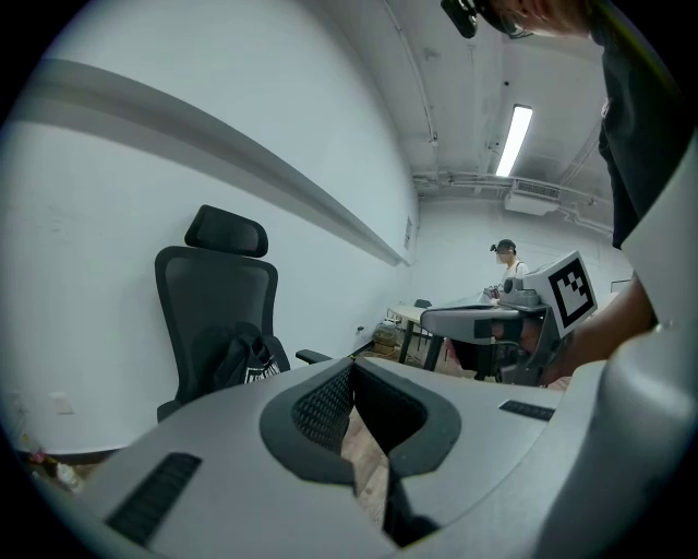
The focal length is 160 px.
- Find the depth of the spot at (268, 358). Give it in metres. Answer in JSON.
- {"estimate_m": 0.483}
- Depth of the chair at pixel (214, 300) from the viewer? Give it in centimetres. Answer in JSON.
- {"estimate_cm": 50.6}
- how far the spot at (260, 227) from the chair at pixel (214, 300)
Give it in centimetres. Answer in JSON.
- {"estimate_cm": 36.6}
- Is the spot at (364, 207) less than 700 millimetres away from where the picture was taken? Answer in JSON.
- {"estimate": false}
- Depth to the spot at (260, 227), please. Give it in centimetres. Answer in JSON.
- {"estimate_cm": 67.0}
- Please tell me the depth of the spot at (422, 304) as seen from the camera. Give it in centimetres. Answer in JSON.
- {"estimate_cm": 281.5}
